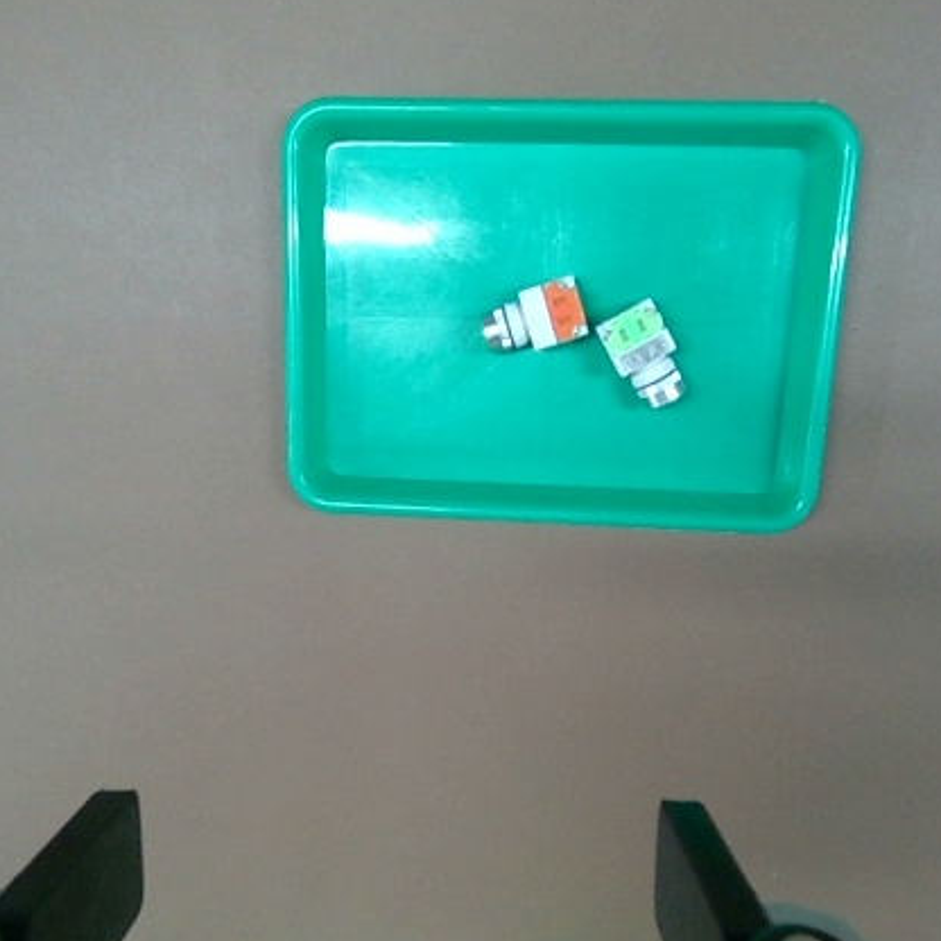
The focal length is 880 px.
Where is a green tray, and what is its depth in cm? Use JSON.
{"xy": [406, 401], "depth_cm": 57.9}
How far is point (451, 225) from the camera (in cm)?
54.9
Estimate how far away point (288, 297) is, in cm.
55.2
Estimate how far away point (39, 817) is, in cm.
68.2
